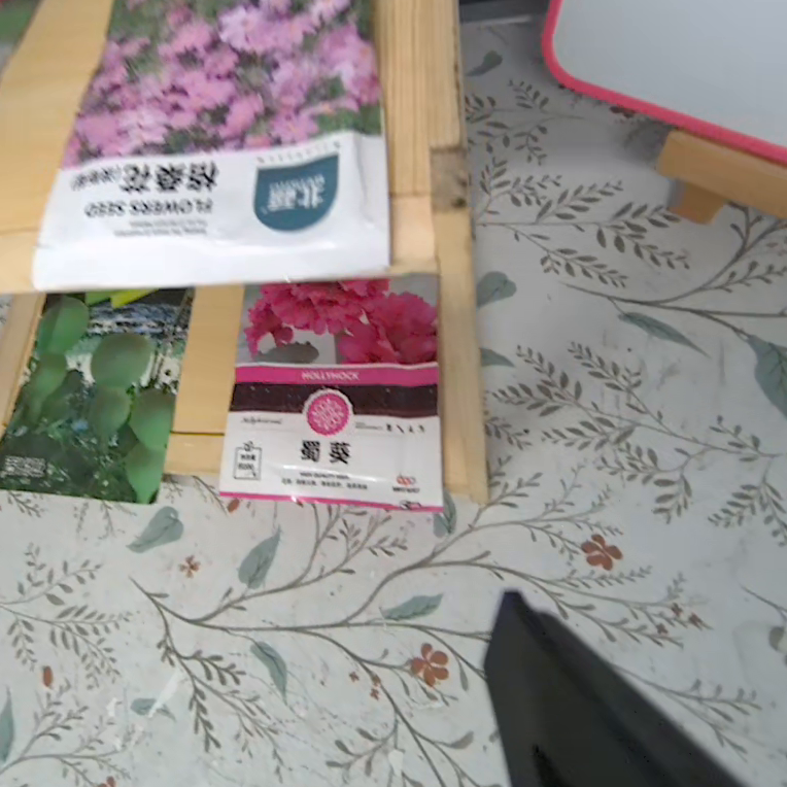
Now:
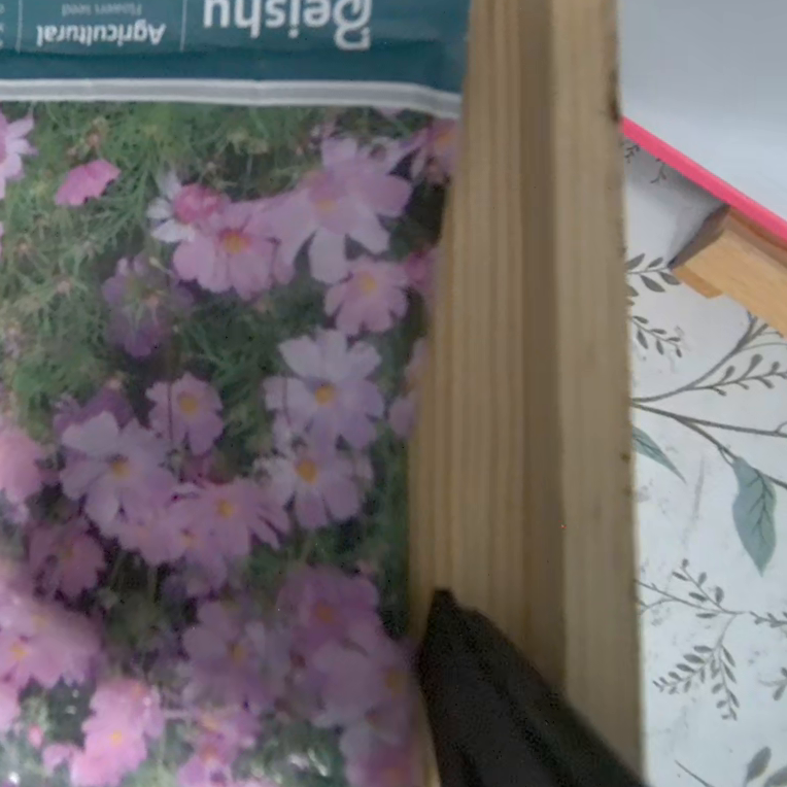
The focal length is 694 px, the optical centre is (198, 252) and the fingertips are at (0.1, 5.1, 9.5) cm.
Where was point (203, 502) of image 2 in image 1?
[282, 26]
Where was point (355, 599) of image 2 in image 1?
[347, 30]
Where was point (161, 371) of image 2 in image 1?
out of view
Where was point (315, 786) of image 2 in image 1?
[332, 103]
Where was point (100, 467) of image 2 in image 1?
[237, 26]
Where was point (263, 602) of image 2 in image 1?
[309, 52]
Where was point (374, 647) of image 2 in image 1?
[355, 43]
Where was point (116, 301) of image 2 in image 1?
out of view
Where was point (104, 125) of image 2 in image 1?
out of view
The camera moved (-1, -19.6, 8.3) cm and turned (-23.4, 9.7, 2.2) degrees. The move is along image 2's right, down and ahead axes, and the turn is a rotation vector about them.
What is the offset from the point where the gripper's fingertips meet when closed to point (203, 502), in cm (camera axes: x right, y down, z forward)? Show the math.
In image 1: (282, 26)
Lens distortion: small
Corrected for the turn = (282, 26) rotated by (23.4, -9.7, -2.2) degrees = (151, -360)
Disparity in y = -360 - 502 = -862 px
Pixels from centre = -360 - 252 = -612 px
Depth = (focal length * move down - pixels from centre * move ahead) / disparity = (694 * (-19.6) - (-612) * 8.3) / (-862) = (-13602.4 - (-5079.6)) / (-862) = -8522.8 / (-862) = 9.9 cm
Right of the camera: about 0.1 cm
Down from the camera: about 3.3 cm
From the fingertips = (right, down, depth) - fingertips = (0.1, 3.3, 9.9) - (0.1, 5.1, 9.5) = (0.0, -1.8, 0.4) cm
Would closing now pinch that exact spot? maybe
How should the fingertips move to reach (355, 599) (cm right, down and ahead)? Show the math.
In image 1: (347, 30)
Lens distortion: small
Corrected for the turn = (347, 30) rotated by (23.4, -9.7, -2.2) degrees = (231, -348)
Disparity in y = -348 - 599 = -947 px
Pixels from centre = -348 - 252 = -600 px
Depth = (focal length * move down - pixels from centre * move ahead) / disparity = (694 * (-19.6) - (-600) * 8.3) / (-947) = (-13602.4 - (-4980)) / (-947) = -8622.4 / (-947) = 9.1 cm
Right of the camera: about 2.1 cm
Down from the camera: about 4.2 cm
From the fingertips = (right, down, depth) - fingertips = (2.1, 4.2, 9.1) - (0.1, 5.1, 9.5) = (2.0, -0.9, -0.4) cm
Would closing now pinch that exact spot? maybe
